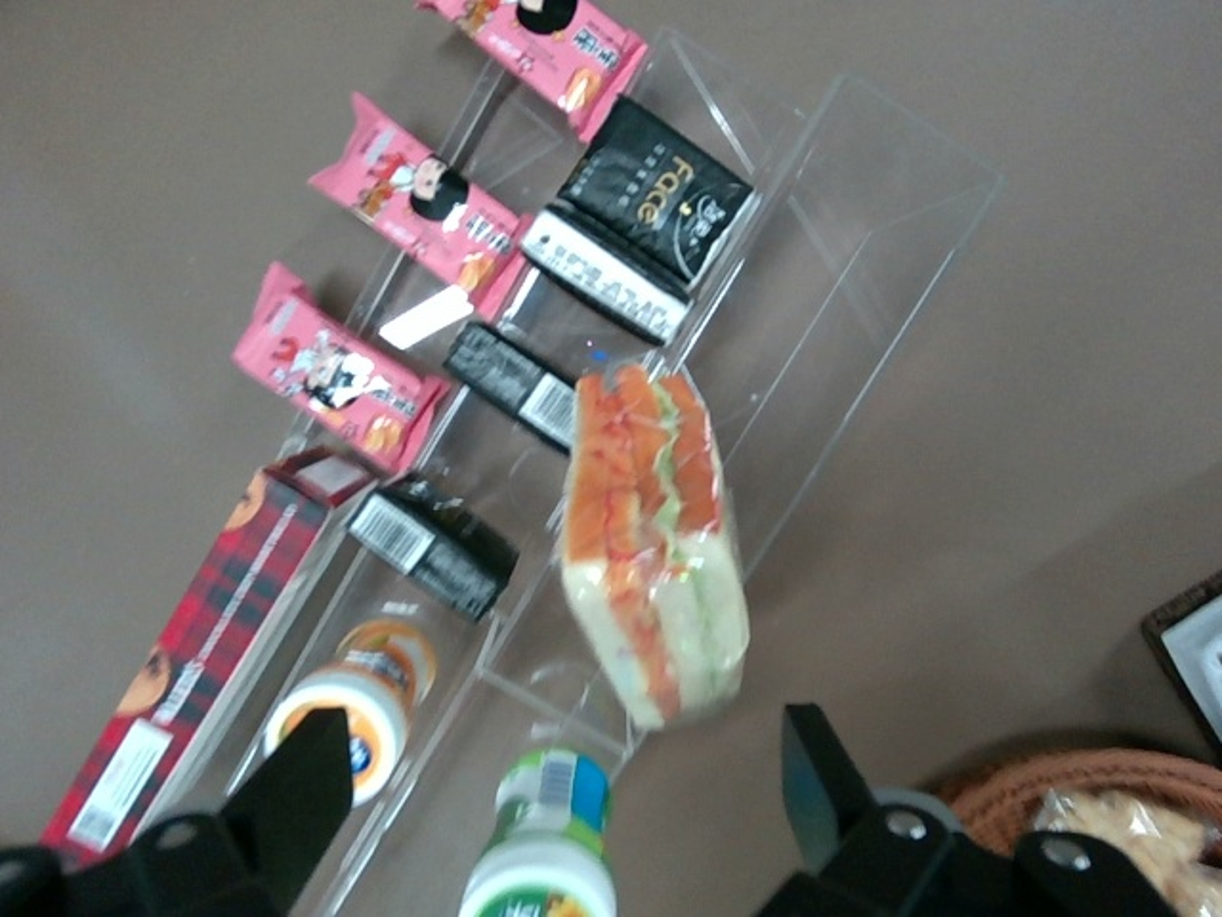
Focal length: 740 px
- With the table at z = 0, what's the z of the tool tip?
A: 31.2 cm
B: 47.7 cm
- A
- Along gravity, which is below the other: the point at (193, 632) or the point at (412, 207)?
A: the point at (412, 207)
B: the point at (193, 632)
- A
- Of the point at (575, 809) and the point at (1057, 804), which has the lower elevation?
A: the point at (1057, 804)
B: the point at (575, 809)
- A
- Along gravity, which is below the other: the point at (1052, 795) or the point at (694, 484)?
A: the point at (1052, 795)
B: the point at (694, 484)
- A
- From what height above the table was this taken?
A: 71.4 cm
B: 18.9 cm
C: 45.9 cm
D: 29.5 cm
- C
